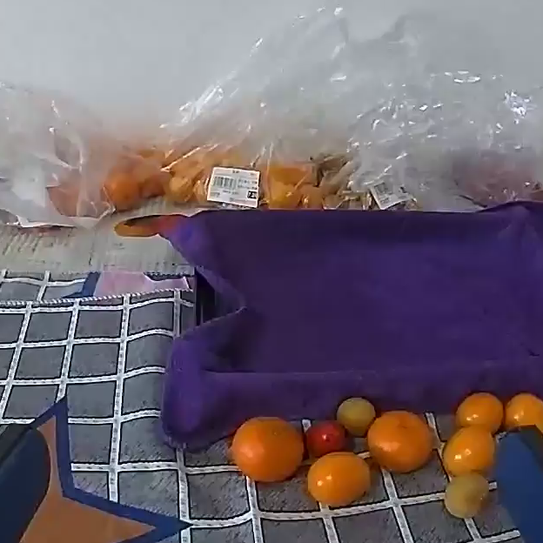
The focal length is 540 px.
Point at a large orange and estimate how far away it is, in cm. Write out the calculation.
Location: (266, 447)
Edge pixels: (231, 449), (304, 449)
Apparent size = 304 - 231 = 73 px
Actual size ≈ 4.2 cm
Distance = focal length × actual size / apparent size = 540 × 4.2 / 73 = 31.1 cm
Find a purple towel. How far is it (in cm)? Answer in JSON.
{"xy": [319, 305], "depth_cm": 43.1}
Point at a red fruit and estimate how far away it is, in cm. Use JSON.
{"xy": [325, 435], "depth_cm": 31.1}
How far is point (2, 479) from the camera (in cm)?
8.1
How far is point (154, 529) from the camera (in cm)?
26.7
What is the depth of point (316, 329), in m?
0.406
